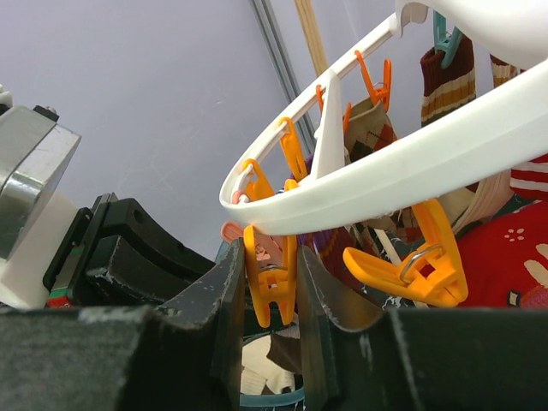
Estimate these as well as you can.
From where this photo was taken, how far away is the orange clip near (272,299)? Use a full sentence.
The distance between the camera and the orange clip near (272,299) comes out to 15.1 cm.
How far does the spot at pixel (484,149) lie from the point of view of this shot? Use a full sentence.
The camera is separated from the spot at pixel (484,149) by 8.6 cm.
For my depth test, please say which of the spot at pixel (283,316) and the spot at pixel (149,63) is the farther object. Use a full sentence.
For the spot at pixel (283,316) versus the spot at pixel (149,63), the deeper object is the spot at pixel (149,63).
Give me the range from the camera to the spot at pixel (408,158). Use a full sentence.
Seen from the camera, the spot at pixel (408,158) lies at a depth of 9.6 cm.
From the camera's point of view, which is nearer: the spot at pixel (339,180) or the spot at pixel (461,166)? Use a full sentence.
In the depth comparison of the spot at pixel (339,180) and the spot at pixel (461,166), the closer one is the spot at pixel (461,166).
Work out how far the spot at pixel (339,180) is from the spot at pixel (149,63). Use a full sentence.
The actual distance between the spot at pixel (339,180) and the spot at pixel (149,63) is close to 65.1 cm.
